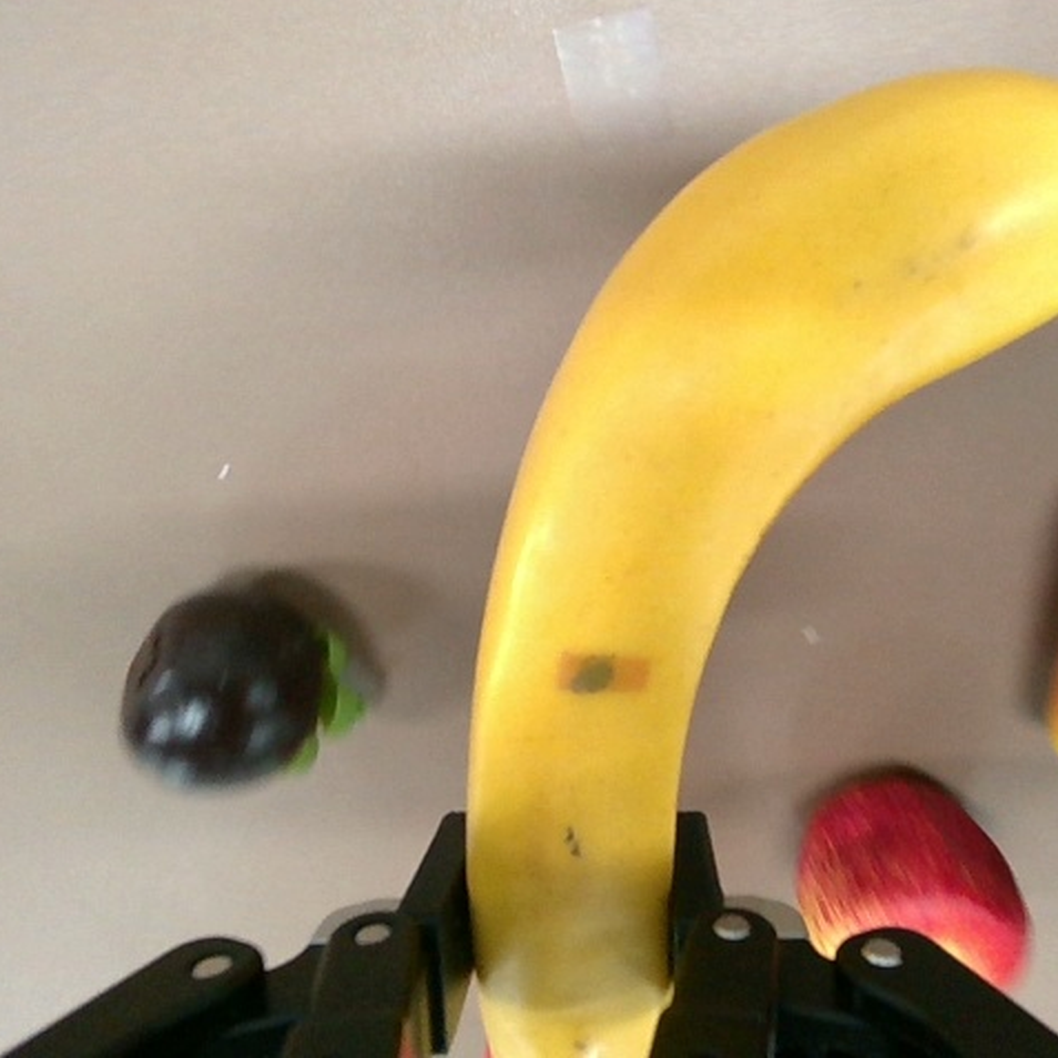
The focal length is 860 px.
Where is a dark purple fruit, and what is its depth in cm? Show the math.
Pixel: (227, 679)
Edge pixels: (226, 591), (226, 784)
Apparent size = 784 - 591 = 193 px
Real size ≈ 5.8 cm
Depth = focal length · real size / apparent size = 860 · 5.8 / 193 = 25.8 cm
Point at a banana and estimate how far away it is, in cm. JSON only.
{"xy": [912, 225], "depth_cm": 10.1}
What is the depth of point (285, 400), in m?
0.256
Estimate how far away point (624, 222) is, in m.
0.226
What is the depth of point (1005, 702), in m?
0.291
